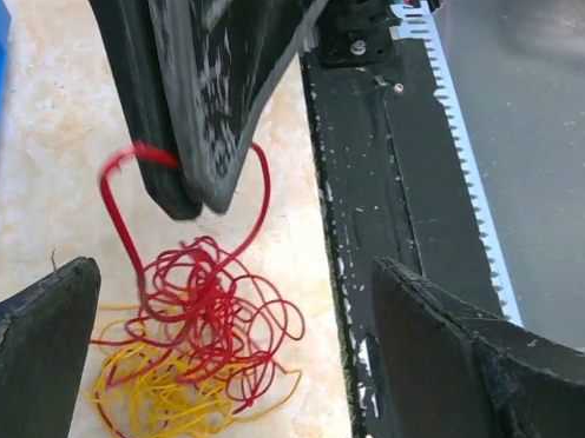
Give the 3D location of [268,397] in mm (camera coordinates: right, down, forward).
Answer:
(-18, 124, 356)

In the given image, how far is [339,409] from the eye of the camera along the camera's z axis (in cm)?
36.0

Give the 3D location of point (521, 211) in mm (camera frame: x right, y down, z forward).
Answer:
(183, -6, 433)

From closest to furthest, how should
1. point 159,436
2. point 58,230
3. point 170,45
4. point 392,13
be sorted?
1. point 170,45
2. point 159,436
3. point 58,230
4. point 392,13

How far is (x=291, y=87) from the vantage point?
0.458 meters

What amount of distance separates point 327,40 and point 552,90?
209mm

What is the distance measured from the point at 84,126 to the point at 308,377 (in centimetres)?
27.4

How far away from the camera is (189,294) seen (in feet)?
1.212

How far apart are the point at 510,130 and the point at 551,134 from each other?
36 mm

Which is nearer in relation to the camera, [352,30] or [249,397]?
[249,397]

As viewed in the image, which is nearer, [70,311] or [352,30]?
[70,311]

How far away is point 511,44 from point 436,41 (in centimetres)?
7.2

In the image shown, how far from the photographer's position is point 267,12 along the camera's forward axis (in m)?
0.127

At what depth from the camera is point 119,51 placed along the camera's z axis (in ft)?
0.307

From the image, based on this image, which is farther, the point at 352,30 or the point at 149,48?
the point at 352,30

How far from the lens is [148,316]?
14.29 inches

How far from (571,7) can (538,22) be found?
0.042m

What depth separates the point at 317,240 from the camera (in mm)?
406

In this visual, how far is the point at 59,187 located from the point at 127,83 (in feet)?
1.112

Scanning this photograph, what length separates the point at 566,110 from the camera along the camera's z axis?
479mm

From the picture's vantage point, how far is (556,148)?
0.461 meters

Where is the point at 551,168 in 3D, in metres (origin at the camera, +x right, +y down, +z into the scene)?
(0.215, -0.042, 0.452)

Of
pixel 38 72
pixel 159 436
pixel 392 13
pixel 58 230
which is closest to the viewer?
pixel 159 436
